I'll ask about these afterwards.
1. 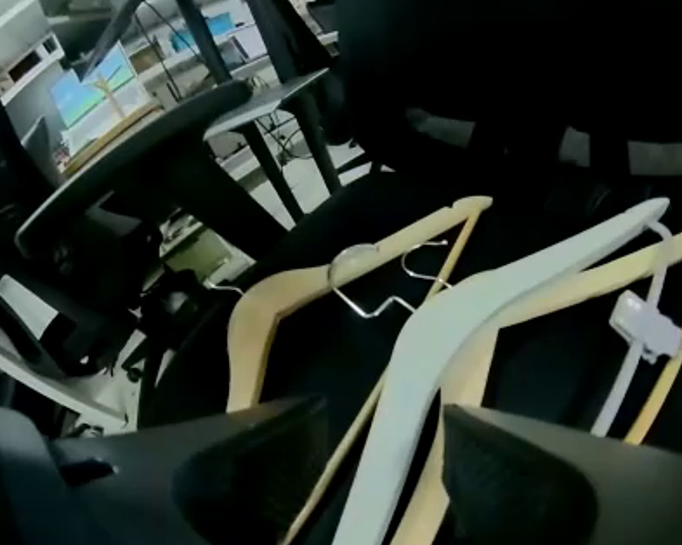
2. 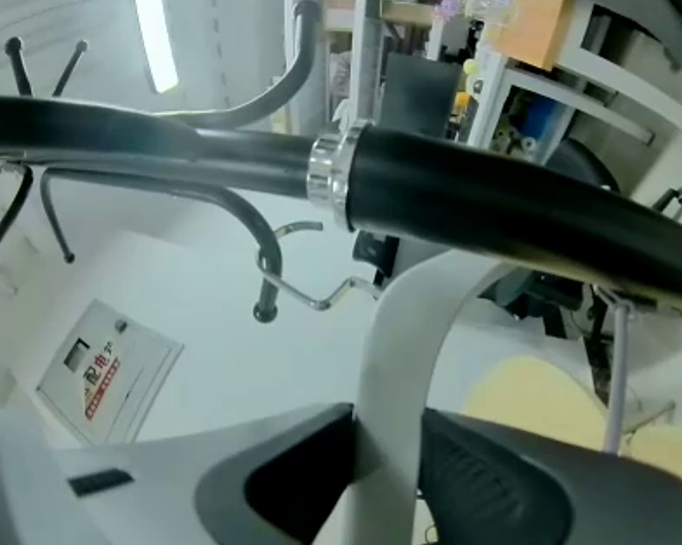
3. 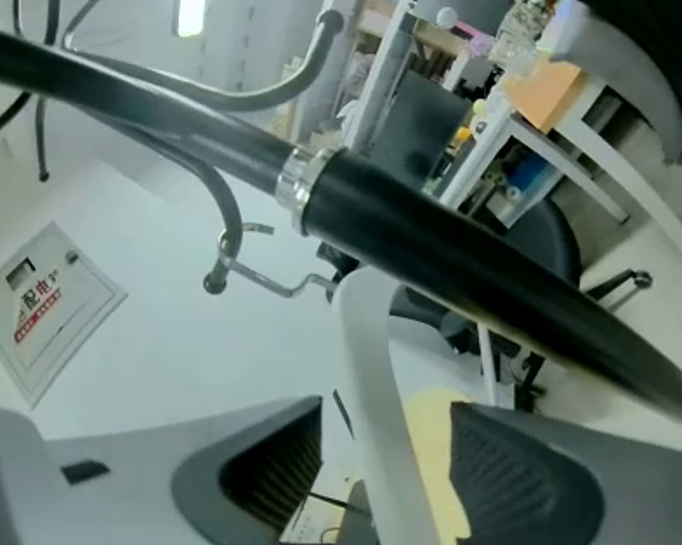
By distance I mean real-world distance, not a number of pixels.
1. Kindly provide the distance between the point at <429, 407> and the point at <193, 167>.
500 mm.
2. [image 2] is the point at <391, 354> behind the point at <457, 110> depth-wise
No.
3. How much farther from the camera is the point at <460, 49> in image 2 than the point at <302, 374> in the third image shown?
602 mm.
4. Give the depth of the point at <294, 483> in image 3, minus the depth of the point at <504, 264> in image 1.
-125 mm.
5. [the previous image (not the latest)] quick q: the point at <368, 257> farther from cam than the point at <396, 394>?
Yes.
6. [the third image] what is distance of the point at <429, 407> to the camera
442 mm.
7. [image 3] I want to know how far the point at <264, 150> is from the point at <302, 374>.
795 mm.
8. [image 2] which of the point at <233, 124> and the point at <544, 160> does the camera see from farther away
The point at <544, 160>.
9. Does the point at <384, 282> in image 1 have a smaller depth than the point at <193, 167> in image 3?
No.
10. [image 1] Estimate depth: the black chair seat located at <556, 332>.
137 mm.
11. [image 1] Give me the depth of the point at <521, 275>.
153 mm.
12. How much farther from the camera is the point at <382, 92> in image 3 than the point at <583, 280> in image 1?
1566 mm.
